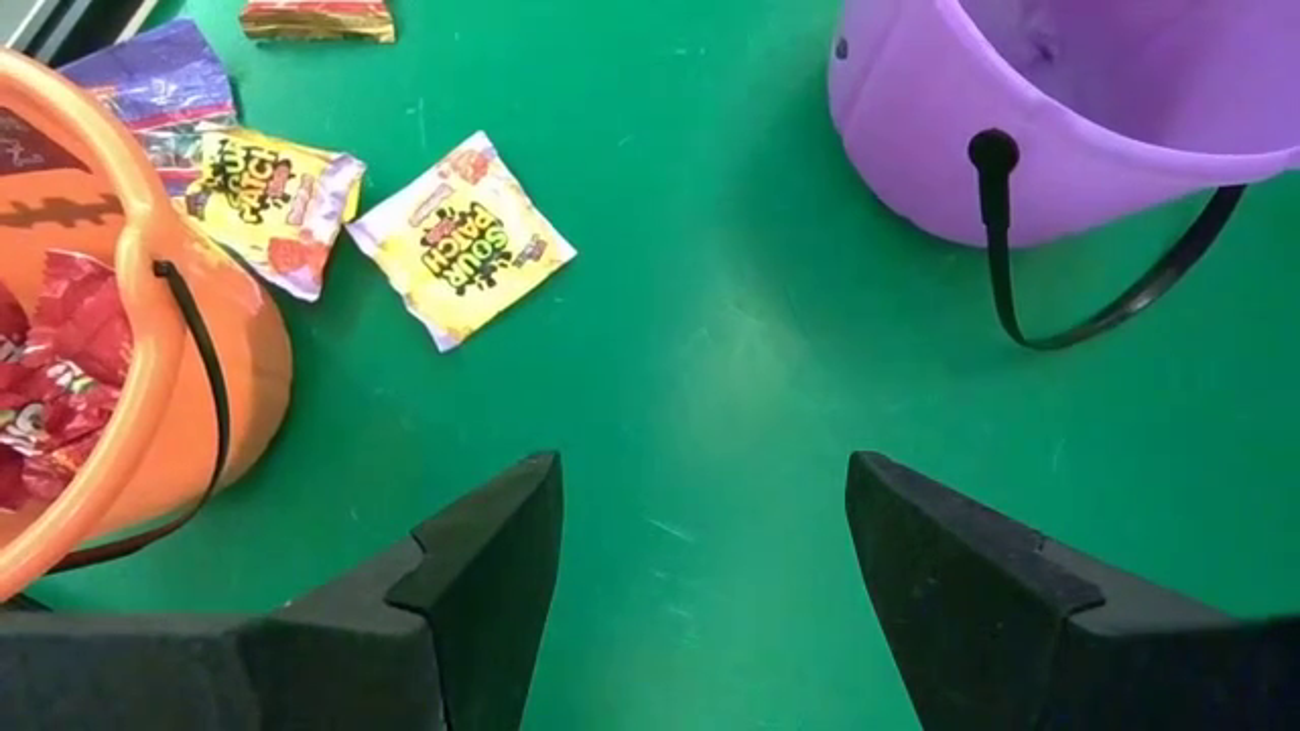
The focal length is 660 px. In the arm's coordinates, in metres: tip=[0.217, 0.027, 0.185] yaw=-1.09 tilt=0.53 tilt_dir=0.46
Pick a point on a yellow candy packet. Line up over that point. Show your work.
Yellow candy packet: at (458, 236)
Spot straight below the gripper: (673, 488)
Gap right in the image ≈ -0.101 m
Gap up in the image ≈ 0.116 m
Image right, in the arm's axes = (cos(yaw), sin(yaw)) = (cos(-1.09), sin(-1.09)) = (0.462, -0.887)
Image up, in the arm's axes = (-sin(yaw), cos(yaw)) = (0.887, 0.462)
Move = gap right · image right + gap up · image up = -0.101 · (0.462, -0.887) + 0.116 · (0.887, 0.462) = (0.056, 0.143) m
New position = tip + move = (0.217, 0.027) + (0.056, 0.143) = (0.273, 0.170) m
Distance to move = √(0.056² + 0.143²) = 0.154 m
Lined up before the move (within 0.02 m)? 0.154 ≥ 0.02, so no
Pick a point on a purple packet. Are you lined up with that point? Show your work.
Purple packet: at (155, 78)
Spot straight below the gripper: (673, 488)
Gap right in the image ≈ -0.248 m
Gap up in the image ≈ 0.193 m
Image right, in the arm's axes = (cos(yaw), sin(yaw)) = (cos(-1.09), sin(-1.09)) = (0.462, -0.887)
Image up, in the arm's axes = (-sin(yaw), cos(yaw)) = (0.887, 0.462)
Move = gap right · image right + gap up · image up = -0.248 · (0.462, -0.887) + 0.193 · (0.887, 0.462) = (0.057, 0.309) m
New position = tip + move = (0.217, 0.027) + (0.057, 0.309) = (0.274, 0.336) m
Distance to move = √(0.057² + 0.309²) = 0.314 m
Lined up (within 0.02 m)? 0.314 ≥ 0.02, so no
